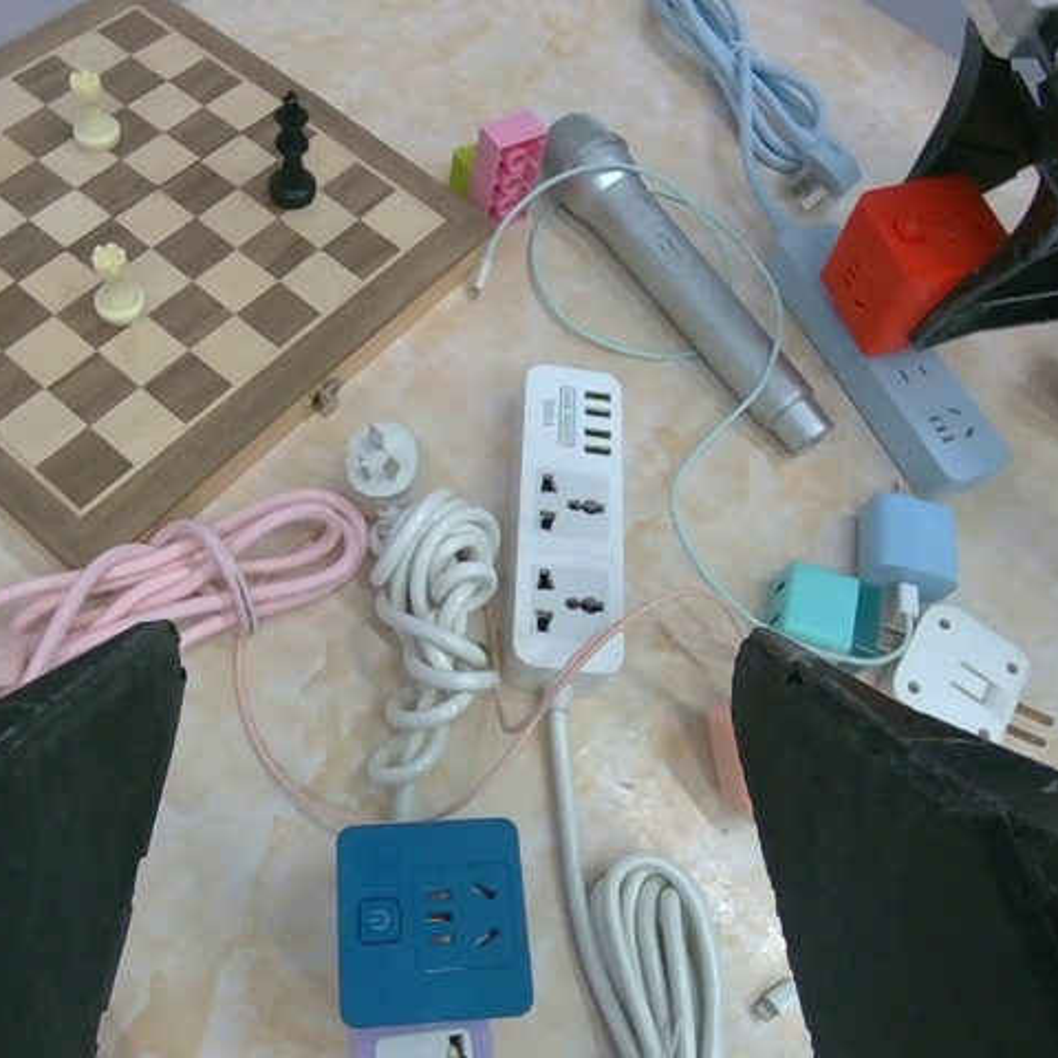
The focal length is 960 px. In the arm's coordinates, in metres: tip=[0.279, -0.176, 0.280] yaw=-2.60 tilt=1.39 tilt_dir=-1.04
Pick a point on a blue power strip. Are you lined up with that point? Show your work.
Blue power strip: at (428, 876)
Where the gripper would land if lowered vertically: (396, 864)
Gap right in the image ≈ 0.010 m
Gap up in the image ≈ -0.004 m
Image right, in the arm's axes = (cos(yaw), sin(yaw)) = (cos(-2.60), sin(-2.60)) = (-0.857, -0.516)
Image up, in the arm's axes = (-sin(yaw), cos(yaw)) = (0.516, -0.857)
Move = gap right * image right + gap up * image up = 0.010 * (-0.857, -0.516) + (-0.004) * (0.516, -0.857) = (-0.011, -0.002) m
Target = tip + move = (0.279, -0.176) + (-0.011, -0.002) = (0.268, -0.178) m
Distance to move = sqrt((-0.011)^2 + (-0.002)^2) = 0.011 m
Lined up (within 0.02 m)? 0.011 < 0.02, so yes
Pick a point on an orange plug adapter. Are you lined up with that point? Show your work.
Orange plug adapter: at (922, 232)
Where the gripper would land if lowered vertically: (396, 864)
Gap right in the image ≈ 0.240 m
Gap up in the image ≈ 0.289 m
Image right, in the arm's axes = (cos(yaw), sin(yaw)) = (cos(-2.60), sin(-2.60)) = (-0.857, -0.516)
Image up, in the arm's axes = (-sin(yaw), cos(yaw)) = (0.516, -0.857)
Move = gap right * image right + gap up * image up = 0.240 * (-0.857, -0.516) + 0.289 * (0.516, -0.857) = (-0.057, -0.372) m
Target = tip + move = (0.279, -0.176) + (-0.057, -0.372) = (0.222, -0.548) m
Distance to move = sqrt((-0.057)^2 + (-0.372)^2) = 0.376 m
Lined up (within 0.02 m)? 0.376 >= 0.02, so no
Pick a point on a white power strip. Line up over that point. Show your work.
White power strip: at (571, 512)
Where the gripper would land if lowered vertically: (396, 864)
Gap right in the image ≈ 0.078 m
Gap up in the image ≈ 0.167 m
Image right, in the arm's axes = (cos(yaw), sin(yaw)) = (cos(-2.60), sin(-2.60)) = (-0.857, -0.516)
Image up, in the arm's axes = (-sin(yaw), cos(yaw)) = (0.516, -0.857)
Move = gap right * image right + gap up * image up = 0.078 * (-0.857, -0.516) + 0.167 * (0.516, -0.857) = (0.019, -0.183) m
Target = tip + move = (0.279, -0.176) + (0.019, -0.183) = (0.298, -0.359) m
Distance to move = sqrt(0.019^2 + (-0.183)^2) = 0.184 m
Already lined up (within 0.02 m)? 0.184 >= 0.02, so no
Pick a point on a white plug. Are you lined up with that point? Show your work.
White plug: at (959, 673)
Where the gripper would land if lowered vertically: (396, 864)
Gap right in the image ≈ 0.262 m
Gap up in the image ≈ 0.104 m
Image right, in the arm's axes = (cos(yaw), sin(yaw)) = (cos(-2.60), sin(-2.60)) = (-0.857, -0.516)
Image up, in the arm's axes = (-sin(yaw), cos(yaw)) = (0.516, -0.857)
Move = gap right * image right + gap up * image up = 0.262 * (-0.857, -0.516) + 0.104 * (0.516, -0.857) = (-0.171, -0.224) m
Target = tip + move = (0.279, -0.176) + (-0.171, -0.224) = (0.108, -0.400) m
Distance to move = sqrt((-0.171)^2 + (-0.224)^2) = 0.282 m
Lined up (within 0.02 m)? 0.282 >= 0.02, so no
